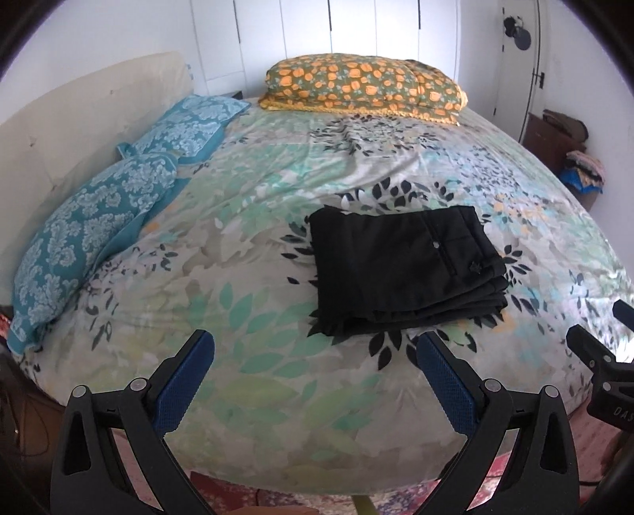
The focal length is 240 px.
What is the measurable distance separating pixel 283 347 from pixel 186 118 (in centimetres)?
104.0

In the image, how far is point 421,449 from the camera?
197mm

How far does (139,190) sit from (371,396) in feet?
2.46

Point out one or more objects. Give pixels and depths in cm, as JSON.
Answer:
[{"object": "floral bedsheet", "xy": [253, 253], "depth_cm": 43.7}, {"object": "orange-flowered pillow", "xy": [365, 89], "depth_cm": 84.1}]

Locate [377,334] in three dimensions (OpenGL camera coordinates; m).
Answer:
(0.083, -0.096, -0.304)

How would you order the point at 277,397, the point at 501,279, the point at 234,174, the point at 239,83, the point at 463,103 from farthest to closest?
1. the point at 239,83
2. the point at 463,103
3. the point at 234,174
4. the point at 501,279
5. the point at 277,397

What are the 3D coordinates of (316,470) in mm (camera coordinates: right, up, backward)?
(2, -230, -196)

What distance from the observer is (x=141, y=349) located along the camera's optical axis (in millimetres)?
305

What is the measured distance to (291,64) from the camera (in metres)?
0.83

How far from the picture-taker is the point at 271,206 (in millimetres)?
527

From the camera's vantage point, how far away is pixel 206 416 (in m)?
0.24

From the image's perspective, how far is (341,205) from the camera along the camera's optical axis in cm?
51.6

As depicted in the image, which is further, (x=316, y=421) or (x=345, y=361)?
(x=345, y=361)

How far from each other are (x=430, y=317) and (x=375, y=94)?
38.70 inches

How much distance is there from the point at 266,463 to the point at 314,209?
1.528ft

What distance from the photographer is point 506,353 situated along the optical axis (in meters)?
0.26

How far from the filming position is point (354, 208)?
50.6 cm

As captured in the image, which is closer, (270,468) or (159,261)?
(270,468)
